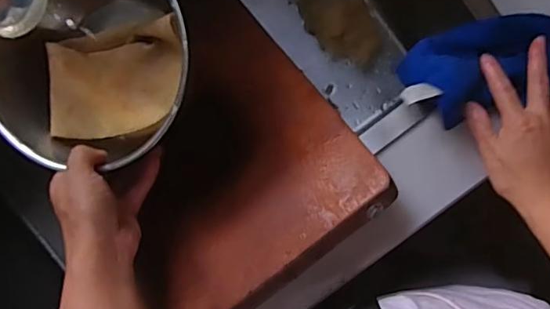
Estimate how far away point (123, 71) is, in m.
0.45
